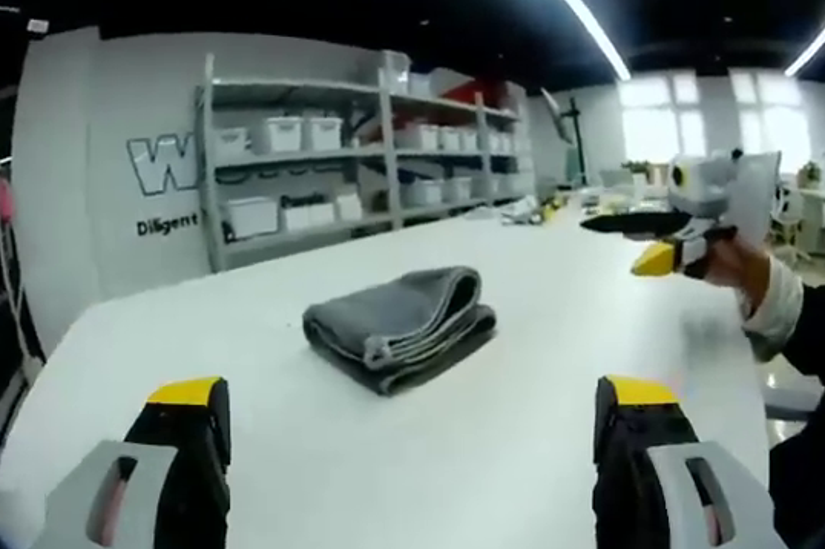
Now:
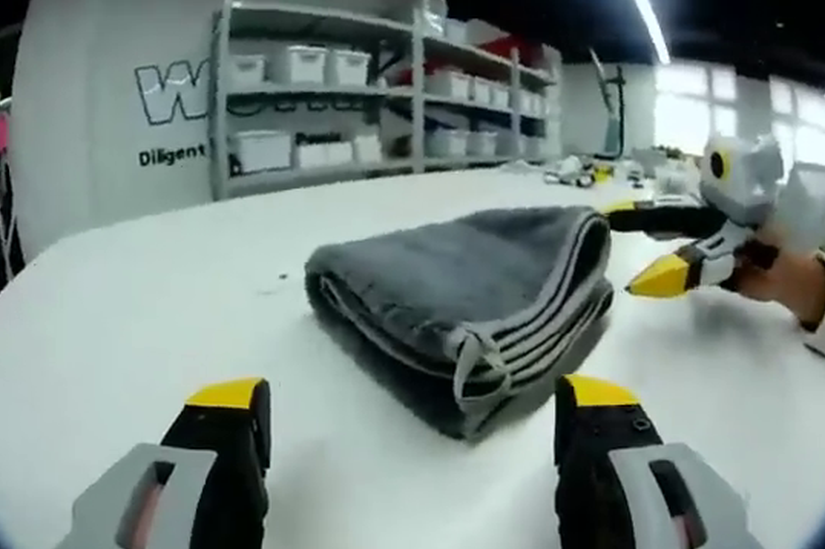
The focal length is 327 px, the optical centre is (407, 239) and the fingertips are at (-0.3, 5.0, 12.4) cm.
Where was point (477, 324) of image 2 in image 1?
[385, 336]
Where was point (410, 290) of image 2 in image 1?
[356, 324]
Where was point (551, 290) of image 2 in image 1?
[433, 317]
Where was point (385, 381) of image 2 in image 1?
[357, 377]
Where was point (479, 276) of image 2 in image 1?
[393, 313]
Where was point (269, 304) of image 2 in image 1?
[276, 343]
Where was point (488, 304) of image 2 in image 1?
[396, 327]
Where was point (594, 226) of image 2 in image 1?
[464, 278]
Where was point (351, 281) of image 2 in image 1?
[326, 321]
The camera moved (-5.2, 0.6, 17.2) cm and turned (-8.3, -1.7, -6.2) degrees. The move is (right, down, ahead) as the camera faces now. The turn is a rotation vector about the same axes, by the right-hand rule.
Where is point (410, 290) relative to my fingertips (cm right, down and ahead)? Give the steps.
In image 1: (356, 324)
Lens distortion: too large to triangulate
Depth by eye ≈ 15.6 cm
Right of the camera = (x − centre x) × depth ÷ focal length = (410 − 407) × 15.6 ÷ 327 = 0.1 cm
Down from the camera = (y − centre y) × depth ÷ focal length = (290 − 239) × 15.6 ÷ 327 = 2.4 cm
From the fingertips = (right, down, depth) − fingertips = (0.1, 2.4, 15.6) − (-0.3, 5.0, 12.4) = (0.4, -2.6, 3.2) cm
If I closed now, would that point be between the fingertips? no
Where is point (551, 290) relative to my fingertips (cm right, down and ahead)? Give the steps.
In image 1: (433, 317)
Lens distortion: too large to triangulate
Depth by eye ≈ 17.6 cm
Right of the camera ≈ 8.4 cm
Down from the camera ≈ 3.0 cm
From the fingertips = (right, down, depth) − fingertips = (8.4, 3.0, 17.6) − (-0.3, 5.0, 12.4) = (8.7, -2.0, 5.2) cm
If I closed now, would that point be between the fingertips? no
